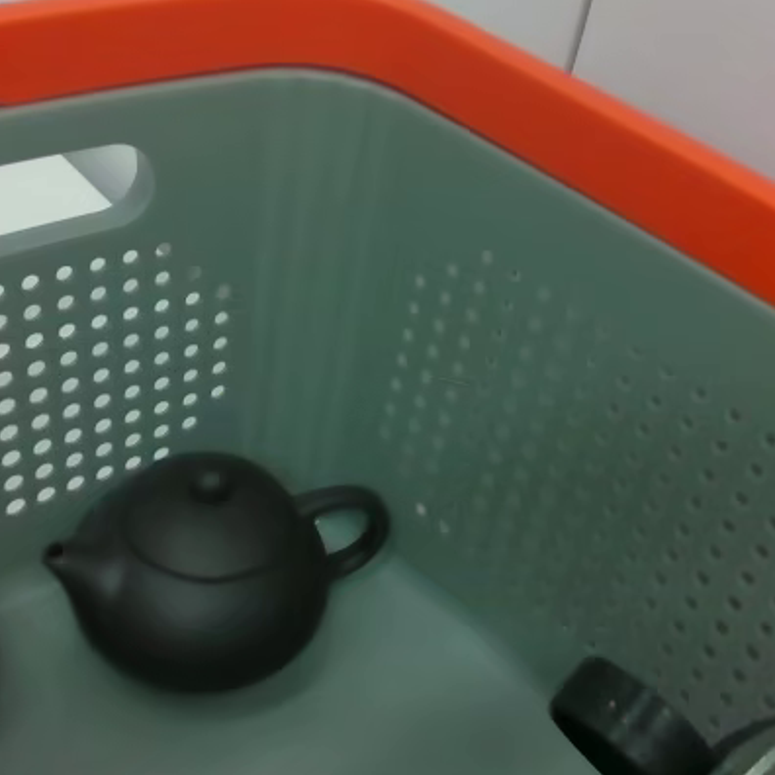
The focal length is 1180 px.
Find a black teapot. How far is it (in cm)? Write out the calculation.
Pixel: (198, 570)
Edges: (141, 472), (305, 643)
Size in the image = sqrt((305 - 141)^2 + (643 - 472)^2) = 237 px
Real size ≈ 7.3 cm
Distance from the camera = focal length * real size / size in the image = 1180 * 7.3 / 237 = 36.3 cm
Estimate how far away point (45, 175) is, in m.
0.58
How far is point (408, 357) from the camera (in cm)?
38.2
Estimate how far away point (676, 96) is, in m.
0.34
